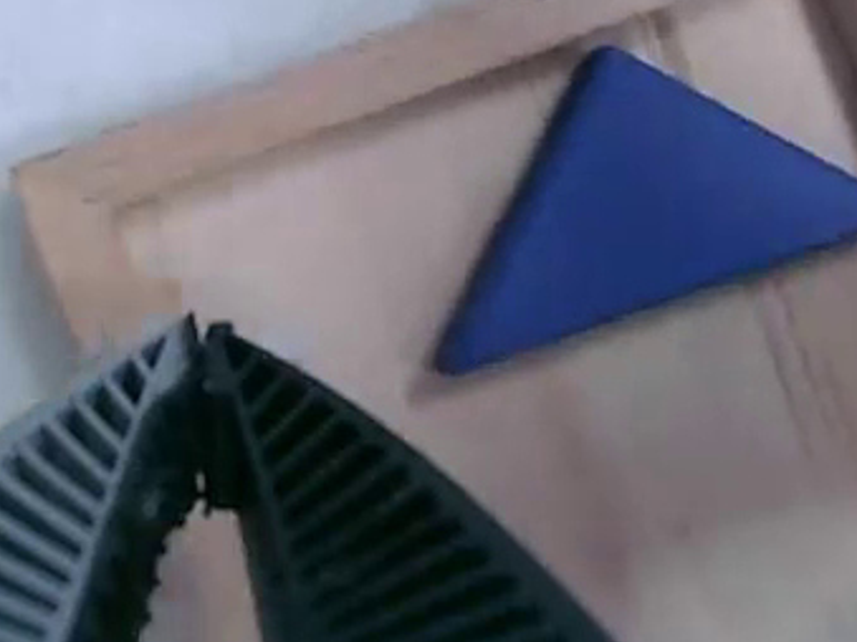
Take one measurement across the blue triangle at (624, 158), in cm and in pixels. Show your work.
Physical size: about 3.4 cm
Opposite edges: (589, 53), (673, 302)
Apparent size = sqrt((673 - 589)^2 + (302 - 53)^2) = 263 px
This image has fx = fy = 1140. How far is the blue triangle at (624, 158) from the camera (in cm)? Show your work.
Depth = focal length * physical size / apparent size = 1140 * 3.4 / 263 = 14.7 cm
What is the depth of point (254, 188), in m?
0.15
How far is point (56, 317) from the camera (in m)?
0.15
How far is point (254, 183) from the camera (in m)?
0.15
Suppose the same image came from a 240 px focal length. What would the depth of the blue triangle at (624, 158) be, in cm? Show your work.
Depth = focal length * physical size / apparent size = 240 * 3.4 / 263 = 3.1 cm
